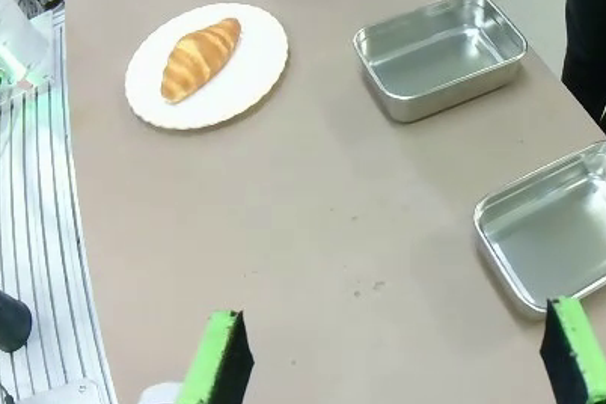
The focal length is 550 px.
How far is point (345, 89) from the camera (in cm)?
65.1
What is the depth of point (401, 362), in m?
0.472
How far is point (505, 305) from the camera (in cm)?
49.3
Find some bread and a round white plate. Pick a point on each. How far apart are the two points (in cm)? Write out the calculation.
Bread: at (201, 55), depth ≈ 65.0 cm
Round white plate: at (261, 55), depth ≈ 68.1 cm
Offset in the image plane ≈ 7.2 cm
Depth offset = 68.1 − 65.0 = 3.1 cm
Total distance = √(offset in the image plane² + depth offset²) = √(7.2² + 3.1²) = 7.8 cm
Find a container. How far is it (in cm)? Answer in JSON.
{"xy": [454, 50], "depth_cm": 66.9}
